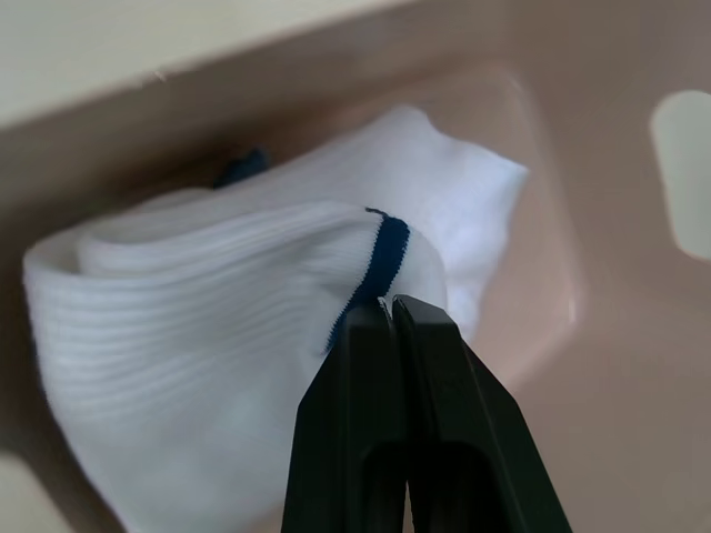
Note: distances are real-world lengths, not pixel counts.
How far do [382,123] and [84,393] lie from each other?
113 mm

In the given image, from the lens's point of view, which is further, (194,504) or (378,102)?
(378,102)

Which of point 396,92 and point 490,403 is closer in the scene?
point 490,403

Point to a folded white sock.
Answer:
(201, 334)

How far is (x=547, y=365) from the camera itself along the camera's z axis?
0.223 m

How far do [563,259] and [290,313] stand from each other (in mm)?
182

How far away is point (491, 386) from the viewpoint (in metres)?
0.065

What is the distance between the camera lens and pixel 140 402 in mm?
94

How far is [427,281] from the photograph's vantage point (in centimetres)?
10.5

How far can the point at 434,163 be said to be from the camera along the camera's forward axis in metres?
0.149

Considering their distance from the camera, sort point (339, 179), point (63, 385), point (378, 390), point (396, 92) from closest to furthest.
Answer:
point (378, 390), point (63, 385), point (339, 179), point (396, 92)

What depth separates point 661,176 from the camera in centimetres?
18.2

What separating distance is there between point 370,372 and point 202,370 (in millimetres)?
52

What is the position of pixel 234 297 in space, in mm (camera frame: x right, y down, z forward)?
(-26, 7, 94)

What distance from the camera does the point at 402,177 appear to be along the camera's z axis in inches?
5.51

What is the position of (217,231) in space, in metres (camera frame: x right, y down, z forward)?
(-0.028, -0.007, 0.087)

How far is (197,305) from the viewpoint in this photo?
0.091m

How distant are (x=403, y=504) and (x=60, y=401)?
0.249 feet
